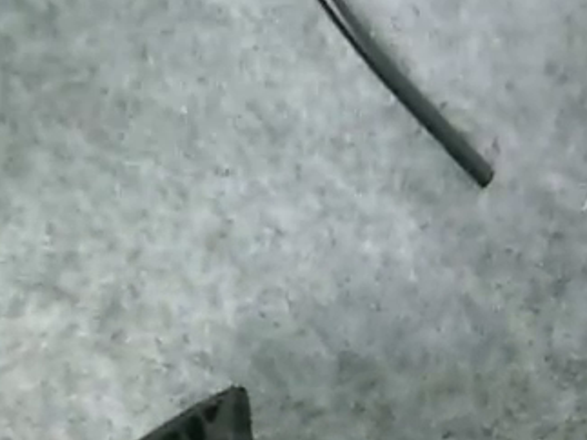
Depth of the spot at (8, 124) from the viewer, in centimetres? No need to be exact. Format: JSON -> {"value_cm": 13}
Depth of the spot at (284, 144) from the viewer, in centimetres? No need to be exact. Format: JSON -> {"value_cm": 13}
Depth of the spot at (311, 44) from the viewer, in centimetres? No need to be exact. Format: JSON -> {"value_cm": 14}
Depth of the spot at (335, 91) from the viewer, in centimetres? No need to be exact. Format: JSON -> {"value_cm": 14}
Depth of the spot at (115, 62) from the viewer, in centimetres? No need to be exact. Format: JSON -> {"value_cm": 13}
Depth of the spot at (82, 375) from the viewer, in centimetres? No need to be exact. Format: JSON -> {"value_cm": 13}
